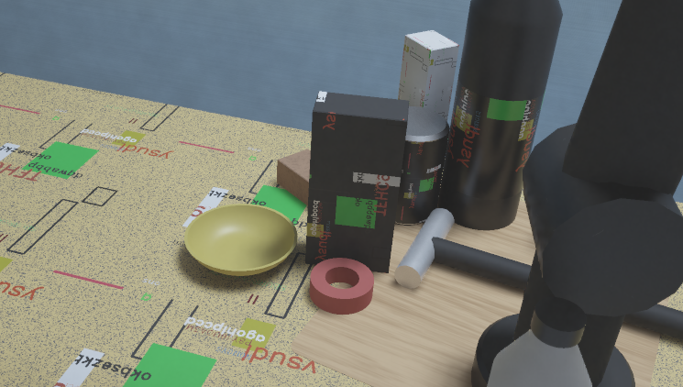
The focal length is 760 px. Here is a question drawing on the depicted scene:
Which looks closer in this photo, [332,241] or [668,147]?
[668,147]

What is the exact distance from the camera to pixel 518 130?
29.73 inches

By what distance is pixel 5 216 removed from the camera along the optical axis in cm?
78.4

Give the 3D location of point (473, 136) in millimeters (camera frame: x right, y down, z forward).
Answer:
(133, -58, 765)

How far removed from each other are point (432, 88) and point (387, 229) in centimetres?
18.3

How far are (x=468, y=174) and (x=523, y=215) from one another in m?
0.103

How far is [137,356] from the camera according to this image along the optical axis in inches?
24.96

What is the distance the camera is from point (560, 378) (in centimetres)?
44.9

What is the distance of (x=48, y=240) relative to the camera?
2.480 ft

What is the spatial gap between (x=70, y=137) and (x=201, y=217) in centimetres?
27.0

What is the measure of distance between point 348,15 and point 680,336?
672 millimetres

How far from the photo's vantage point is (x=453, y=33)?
111.1 centimetres

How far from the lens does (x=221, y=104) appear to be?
128.4cm

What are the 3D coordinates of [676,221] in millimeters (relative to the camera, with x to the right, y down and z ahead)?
(206, 17, 470)

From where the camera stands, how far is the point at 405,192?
789mm

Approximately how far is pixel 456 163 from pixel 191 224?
28.0cm

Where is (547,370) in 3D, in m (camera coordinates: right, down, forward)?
(0.122, 0.104, 0.449)

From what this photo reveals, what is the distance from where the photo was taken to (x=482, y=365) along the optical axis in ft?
1.983

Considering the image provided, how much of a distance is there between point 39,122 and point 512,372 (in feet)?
2.365
